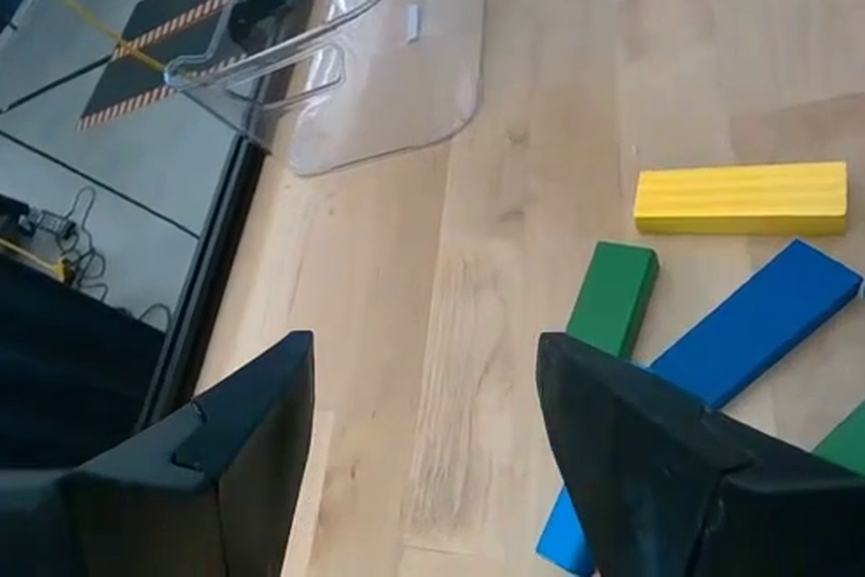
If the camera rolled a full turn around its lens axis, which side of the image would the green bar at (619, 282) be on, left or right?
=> right
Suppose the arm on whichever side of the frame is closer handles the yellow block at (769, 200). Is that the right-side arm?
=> yes
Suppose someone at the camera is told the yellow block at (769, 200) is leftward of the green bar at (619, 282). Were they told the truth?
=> no
